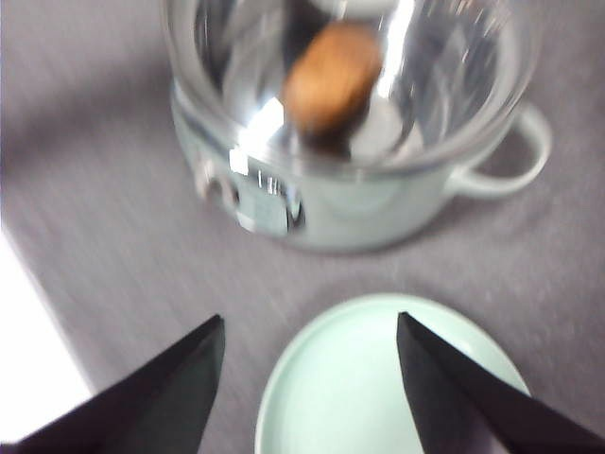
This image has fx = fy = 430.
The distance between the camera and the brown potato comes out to 30.9 centimeters.
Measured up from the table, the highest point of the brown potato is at 10.5 centimeters.
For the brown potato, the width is 5.9 centimeters.
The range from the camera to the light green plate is 32.2 centimeters.
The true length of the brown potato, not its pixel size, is 9.2 centimeters.
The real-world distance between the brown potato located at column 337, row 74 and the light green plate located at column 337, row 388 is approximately 23.2 centimeters.
